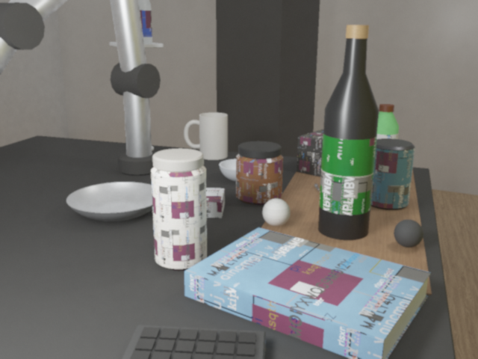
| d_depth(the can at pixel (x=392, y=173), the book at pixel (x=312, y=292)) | 30.7 cm |
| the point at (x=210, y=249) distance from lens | 72.5 cm |
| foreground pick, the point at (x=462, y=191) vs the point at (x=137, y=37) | the point at (x=137, y=37) |
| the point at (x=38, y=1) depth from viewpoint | 79.1 cm |
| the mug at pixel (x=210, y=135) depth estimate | 117.6 cm |
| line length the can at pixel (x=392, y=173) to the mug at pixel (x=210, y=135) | 46.3 cm |
